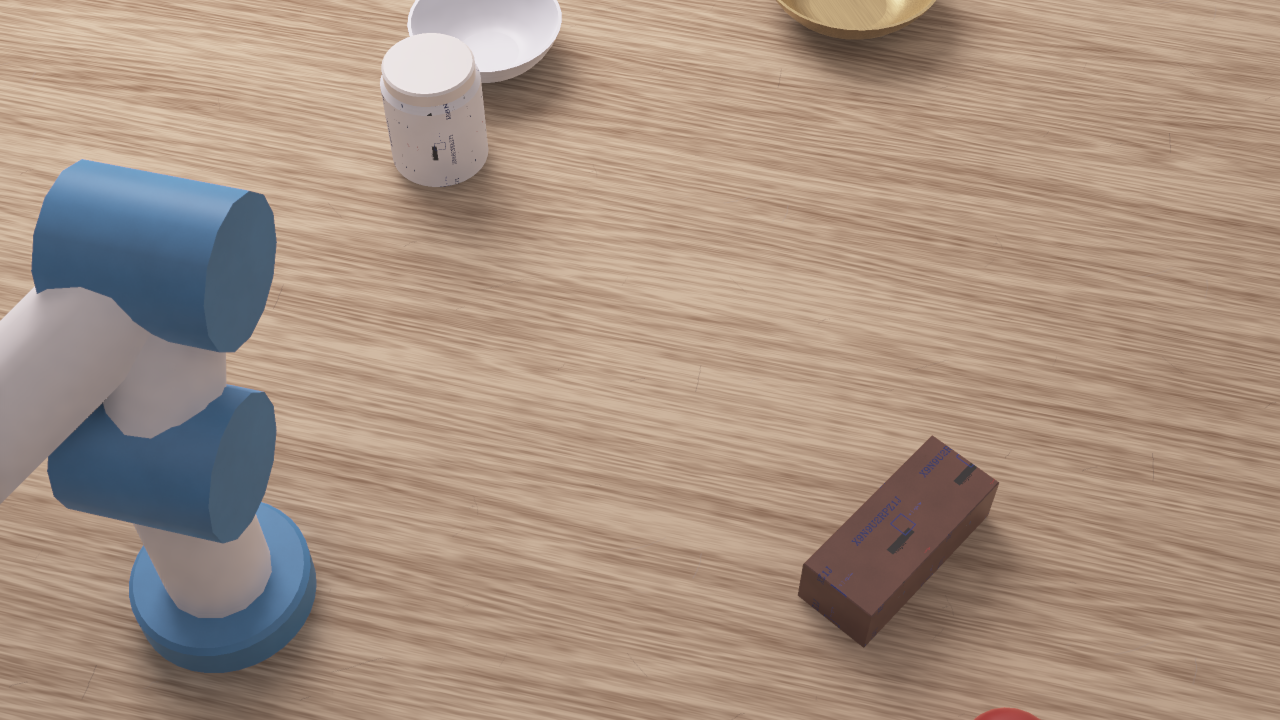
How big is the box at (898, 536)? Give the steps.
Real size ≈ 15.9 cm
Opposite edges: (824, 615), (969, 461)
Apparent size = sqrt((969 - 824)^2 + (615 - 461)^2) = 212 px
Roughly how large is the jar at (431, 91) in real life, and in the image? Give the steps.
Real size ≈ 13.1 cm
Opposite edges: (422, 34), (447, 185)
Apparent size = sqrt((447 - 422)^2 + (185 - 34)^2) = 153 px
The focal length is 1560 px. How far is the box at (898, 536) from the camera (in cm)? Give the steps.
Distance = focal length * real size / apparent size = 1560 * 15.9 / 212 = 117.0 cm
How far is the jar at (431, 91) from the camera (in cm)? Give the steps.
Distance = focal length * real size / apparent size = 1560 * 13.1 / 153 = 133.6 cm
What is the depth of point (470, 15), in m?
1.51
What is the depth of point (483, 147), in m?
1.38
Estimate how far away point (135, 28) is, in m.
1.51
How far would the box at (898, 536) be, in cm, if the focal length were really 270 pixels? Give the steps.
Distance = focal length * real size / apparent size = 270 * 15.9 / 212 = 20.2 cm
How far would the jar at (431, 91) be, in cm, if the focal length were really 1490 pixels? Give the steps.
Distance = focal length * real size / apparent size = 1490 * 13.1 / 153 = 127.6 cm
